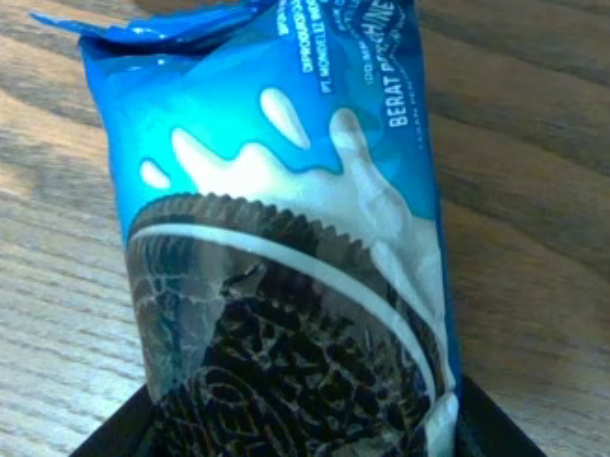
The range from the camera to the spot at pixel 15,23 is 0.111 metres.
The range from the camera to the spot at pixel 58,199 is 0.114 metres.
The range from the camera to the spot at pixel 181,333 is 0.069 metres.
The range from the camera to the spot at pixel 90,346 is 0.117 metres.
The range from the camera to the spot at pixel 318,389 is 0.067 metres.
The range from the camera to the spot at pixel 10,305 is 0.117 metres.
